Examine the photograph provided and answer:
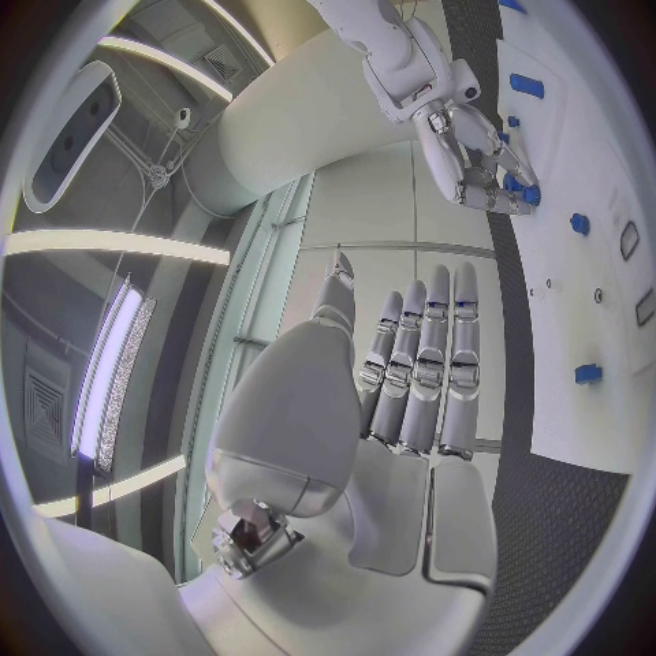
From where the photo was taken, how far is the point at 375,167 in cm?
130.3

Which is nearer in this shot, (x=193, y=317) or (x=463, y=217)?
(x=463, y=217)

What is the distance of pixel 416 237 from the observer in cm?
105.9

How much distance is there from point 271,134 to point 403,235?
42.98 inches

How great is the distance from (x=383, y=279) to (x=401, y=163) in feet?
2.978

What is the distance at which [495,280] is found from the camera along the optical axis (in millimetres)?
839

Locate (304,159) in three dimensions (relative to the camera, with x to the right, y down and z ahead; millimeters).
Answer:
(-207, -1071, 1193)

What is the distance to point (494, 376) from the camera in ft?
2.485

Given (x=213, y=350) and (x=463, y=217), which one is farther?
(x=213, y=350)

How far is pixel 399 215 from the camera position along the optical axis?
1129mm

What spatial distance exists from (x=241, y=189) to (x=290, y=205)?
746 millimetres

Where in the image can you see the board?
(600, 343)

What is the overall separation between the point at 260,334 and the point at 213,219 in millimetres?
1106

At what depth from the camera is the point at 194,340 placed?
1418 millimetres

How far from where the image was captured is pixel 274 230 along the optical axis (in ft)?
6.640

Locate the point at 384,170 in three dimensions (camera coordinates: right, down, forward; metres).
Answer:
(0.437, -1.060, 1.263)

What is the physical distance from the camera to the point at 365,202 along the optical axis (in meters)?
1.250

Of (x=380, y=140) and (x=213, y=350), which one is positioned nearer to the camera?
(x=380, y=140)
